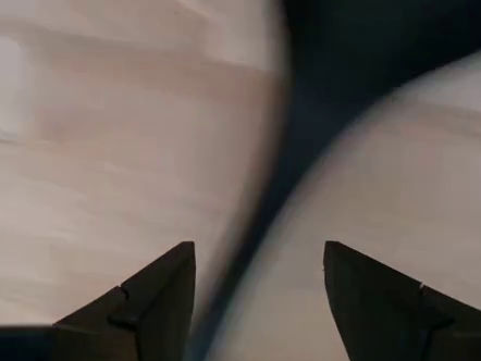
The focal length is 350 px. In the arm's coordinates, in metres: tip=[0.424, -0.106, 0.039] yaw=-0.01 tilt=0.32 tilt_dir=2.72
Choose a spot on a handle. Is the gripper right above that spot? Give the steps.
Handle: pixel (254, 234)
Where the gripper would land: (283, 221)
Error right in the picture ≈ -0.013 m
Error up in the picture ≈ -0.007 m
Picture right, in the arm's axes = (cos(yaw), sin(yaw)) = (cos(-0.01), sin(-0.01)) = (1.000, -0.010)
Picture up, in the arm's axes = (-sin(yaw), cos(yaw)) = (0.010, 1.000)
Move = error right × picture right + error up × picture up = -0.013 × (1.000, -0.010) + (-0.007) × (0.010, 1.000) = (-0.013, -0.007) m
Target = tip + move = (0.424, -0.106) + (-0.013, -0.007) = (0.411, -0.113) m
Length of the move = √((-0.013)² + (-0.007)²) = 0.015 m
Lined up (within 0.02 m)? 0.015 < 0.02, so yes
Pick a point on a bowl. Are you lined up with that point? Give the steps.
Bowl: pixel (390, 38)
Where the gripper would land: (283, 221)
Error right in the picture ≈ 0.037 m
Error up in the picture ≈ 0.071 m
Picture right, in the arm's axes = (cos(yaw), sin(yaw)) = (cos(-0.01), sin(-0.01)) = (1.000, -0.010)
Picture up, in the arm's axes = (-sin(yaw), cos(yaw)) = (0.010, 1.000)
Move = error right × picture right + error up × picture up = 0.037 × (1.000, -0.010) + 0.071 × (0.010, 1.000) = (0.038, 0.071) m
Target = tip + move = (0.424, -0.106) + (0.038, 0.071) = (0.462, -0.035) m
Length of the move = √(0.038² + 0.071²) = 0.081 m
Lined up (within 0.02 m)? 0.081 ≥ 0.02, so no
